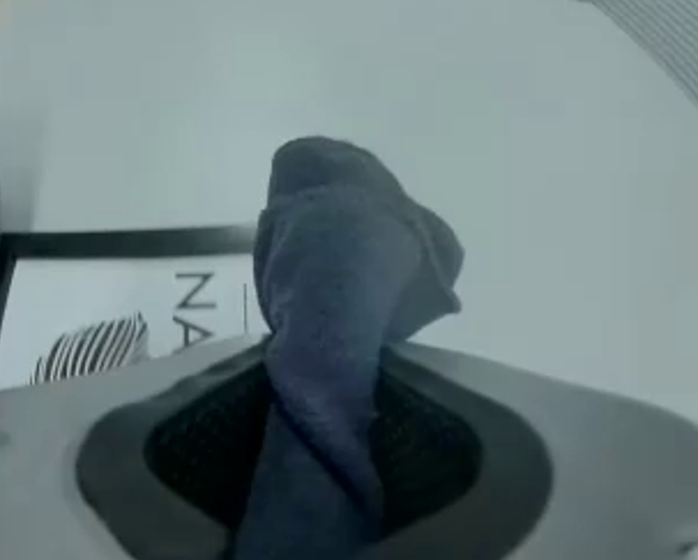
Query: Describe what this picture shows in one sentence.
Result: A bunched-up dark blue cloth sticks up in front of a grey part with a dark opening, with a pale surface and a dark-framed print bearing letters and a striped design behind it.
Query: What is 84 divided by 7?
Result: It's 12.
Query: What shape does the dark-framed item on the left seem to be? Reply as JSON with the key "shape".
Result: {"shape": "rectangular"}
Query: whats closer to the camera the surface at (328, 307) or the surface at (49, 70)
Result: The surface at (328, 307)
